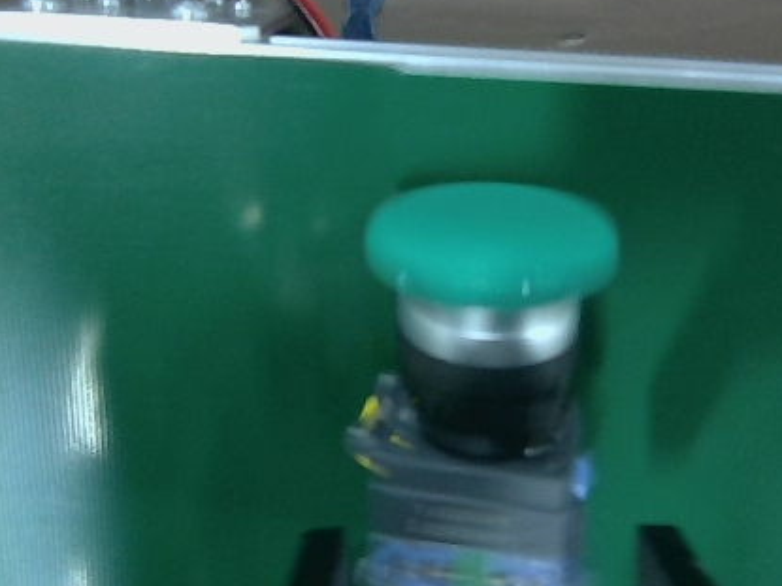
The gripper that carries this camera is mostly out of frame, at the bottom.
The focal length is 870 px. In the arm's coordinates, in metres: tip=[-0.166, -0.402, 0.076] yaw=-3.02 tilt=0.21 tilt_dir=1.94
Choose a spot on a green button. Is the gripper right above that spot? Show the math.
Green button: at (487, 353)
Spot straight below the gripper: (487, 574)
Error right in the image ≈ -0.001 m
Error up in the image ≈ 0.048 m
Image right, in the arm's axes = (cos(yaw), sin(yaw)) = (cos(-3.02), sin(-3.02)) = (-0.993, -0.121)
Image up, in the arm's axes = (-sin(yaw), cos(yaw)) = (0.121, -0.993)
Move = error right * image right + error up * image up = -0.001 * (-0.993, -0.121) + 0.048 * (0.121, -0.993) = (0.007, -0.048) m
Goal = tip + move = (-0.166, -0.402) + (0.007, -0.048) = (-0.159, -0.450) m
Length of the move = sqrt(0.007^2 + (-0.048)^2) = 0.049 m
Lined up (within 0.02 m)? 0.049 >= 0.02, so no
